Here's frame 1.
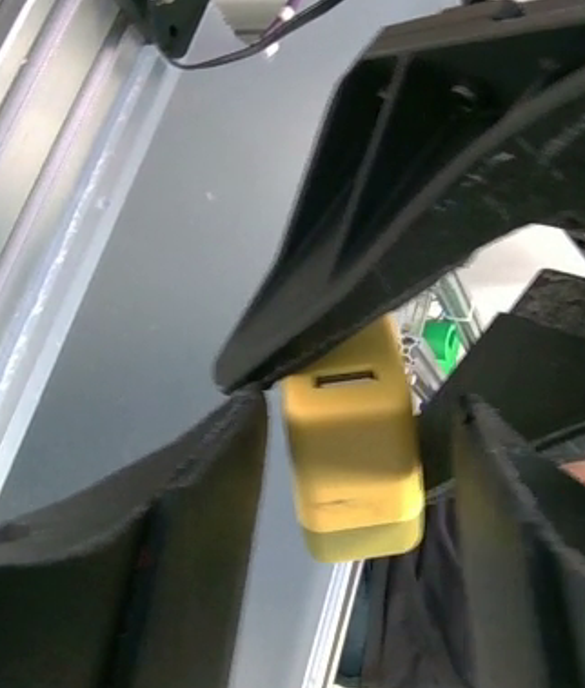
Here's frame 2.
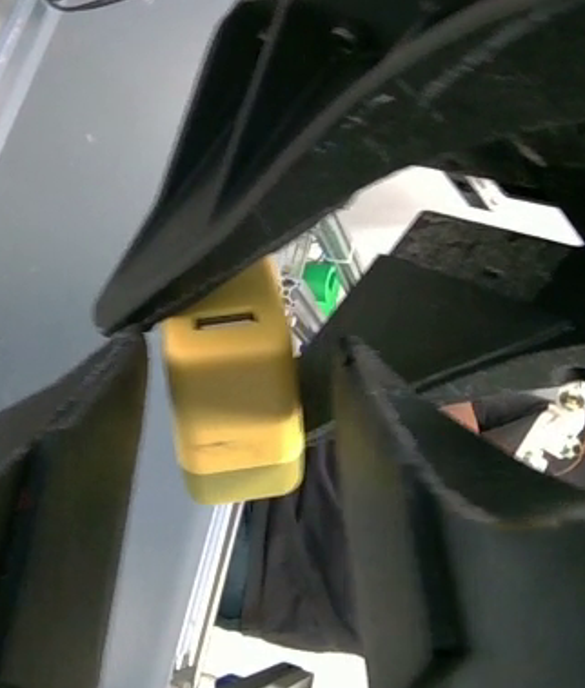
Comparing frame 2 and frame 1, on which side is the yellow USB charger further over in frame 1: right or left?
Right
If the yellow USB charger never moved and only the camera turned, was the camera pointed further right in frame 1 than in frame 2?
No
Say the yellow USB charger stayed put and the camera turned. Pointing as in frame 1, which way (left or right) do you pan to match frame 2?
Right
